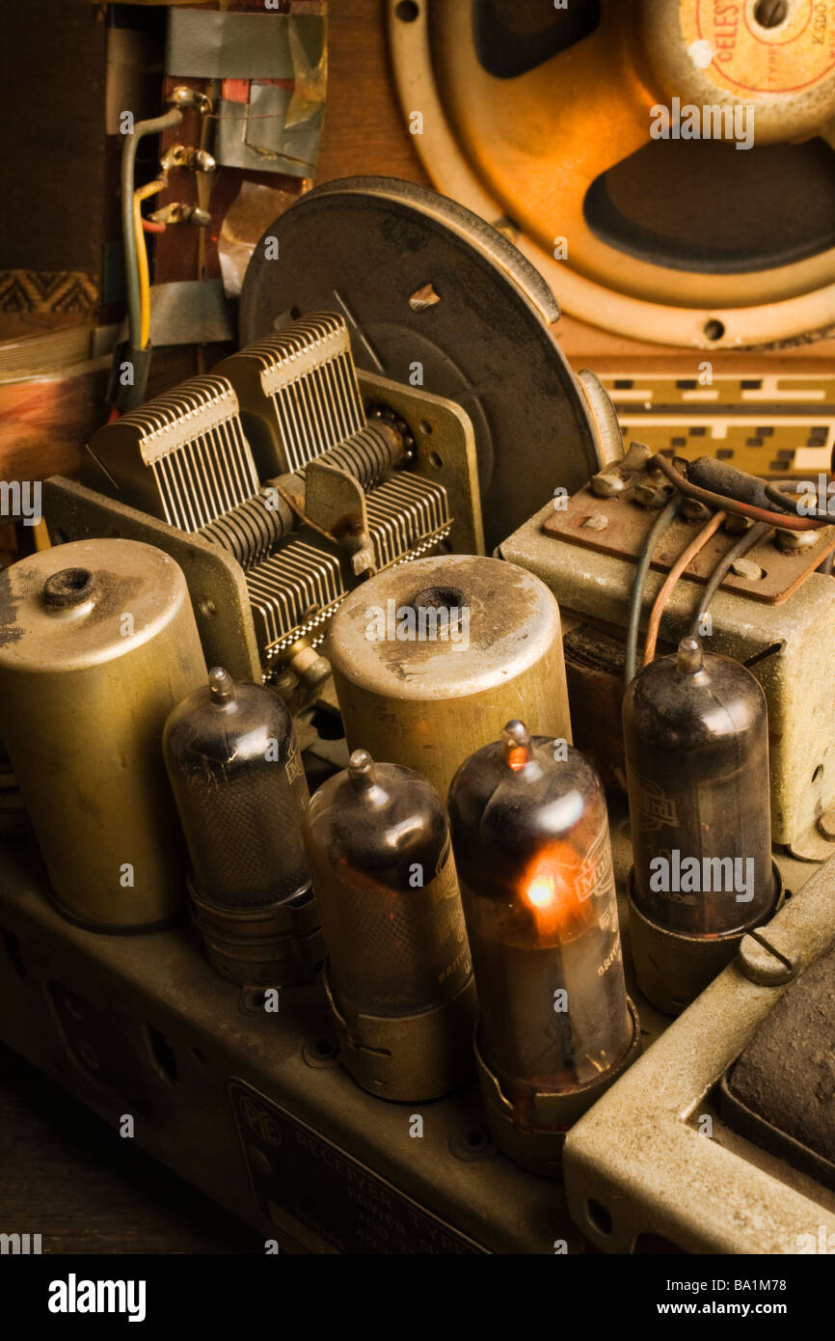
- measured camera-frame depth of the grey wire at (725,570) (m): 0.36
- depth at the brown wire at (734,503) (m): 0.37
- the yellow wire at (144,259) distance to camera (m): 0.43
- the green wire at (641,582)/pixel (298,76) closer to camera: green wire at (641,582)
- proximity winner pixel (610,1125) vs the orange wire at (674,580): pixel (610,1125)
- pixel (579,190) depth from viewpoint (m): 0.48
